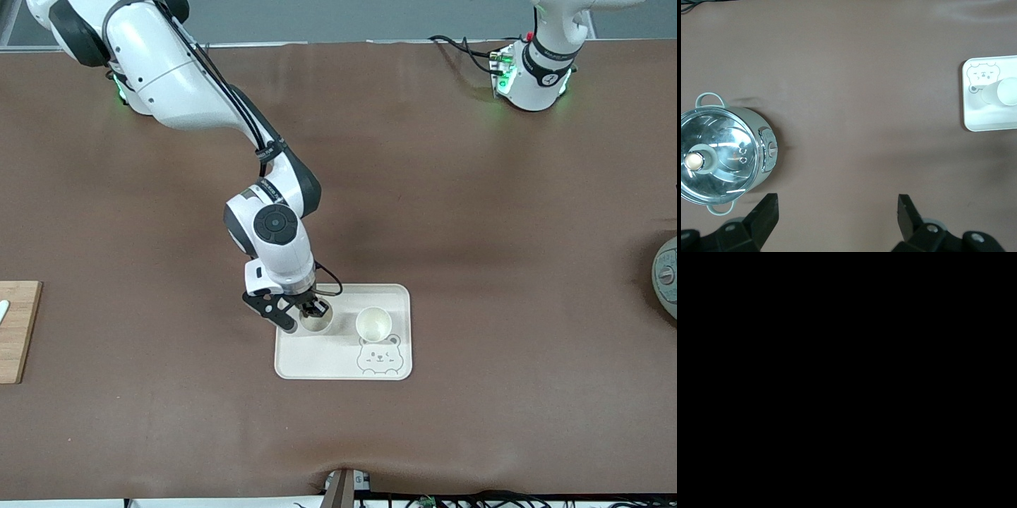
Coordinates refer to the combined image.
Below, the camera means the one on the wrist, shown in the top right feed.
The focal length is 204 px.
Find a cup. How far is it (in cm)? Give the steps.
Location: (1006, 93)
Edge pixels: (999, 81), (999, 104)
Span in the image = 104 − 81 = 23 px
Real span ≈ 6.4 cm
Depth = focal length × real span ÷ span in the image = 204 × 6.4 ÷ 23 = 56.8 cm
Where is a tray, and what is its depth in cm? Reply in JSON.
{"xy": [990, 118], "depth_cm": 62.5}
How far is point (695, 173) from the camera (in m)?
0.525
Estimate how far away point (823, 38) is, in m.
0.609
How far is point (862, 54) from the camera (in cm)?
61.3
